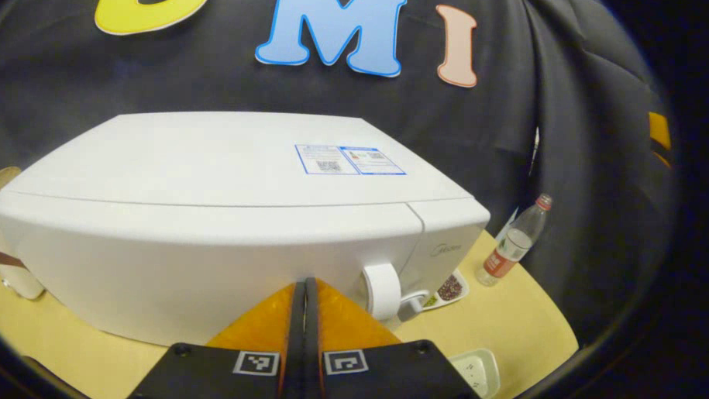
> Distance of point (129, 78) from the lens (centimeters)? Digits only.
27.9
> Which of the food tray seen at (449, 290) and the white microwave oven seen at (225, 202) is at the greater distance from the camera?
food tray
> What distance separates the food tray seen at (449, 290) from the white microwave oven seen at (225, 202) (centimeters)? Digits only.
44.3
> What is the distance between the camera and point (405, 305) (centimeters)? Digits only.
22.7
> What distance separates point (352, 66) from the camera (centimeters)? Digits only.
48.4
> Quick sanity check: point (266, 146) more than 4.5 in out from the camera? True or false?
True
